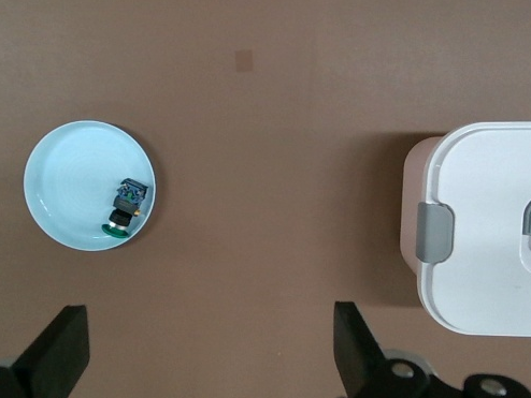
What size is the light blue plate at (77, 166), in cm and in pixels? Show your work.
Actual span ≈ 18.5 cm
Edges: (24, 186), (155, 186)
Apparent span = 155 − 24 = 131 px
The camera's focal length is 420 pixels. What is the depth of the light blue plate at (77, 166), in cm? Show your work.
Distance from the camera = focal length × actual span / apparent span = 420 × 18.5 / 131 = 59.3 cm
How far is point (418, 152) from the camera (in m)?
0.516
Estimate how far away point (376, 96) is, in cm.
58.2
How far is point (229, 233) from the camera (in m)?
0.603
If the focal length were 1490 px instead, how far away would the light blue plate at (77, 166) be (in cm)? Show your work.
Distance from the camera = focal length × actual span / apparent span = 1490 × 18.5 / 131 = 210.4 cm
